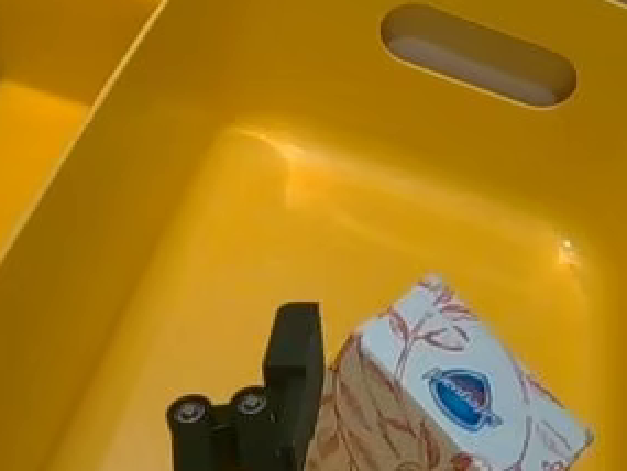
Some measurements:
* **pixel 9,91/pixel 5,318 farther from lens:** pixel 9,91
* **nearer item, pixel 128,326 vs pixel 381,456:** pixel 381,456
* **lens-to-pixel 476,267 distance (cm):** 37.0
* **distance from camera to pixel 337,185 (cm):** 37.7
